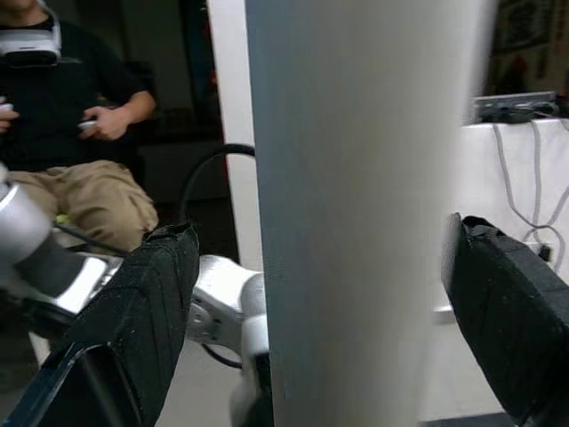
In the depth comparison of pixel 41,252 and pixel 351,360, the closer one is pixel 351,360.
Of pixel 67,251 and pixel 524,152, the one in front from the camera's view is pixel 67,251.
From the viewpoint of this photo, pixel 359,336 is 7.4 cm away.
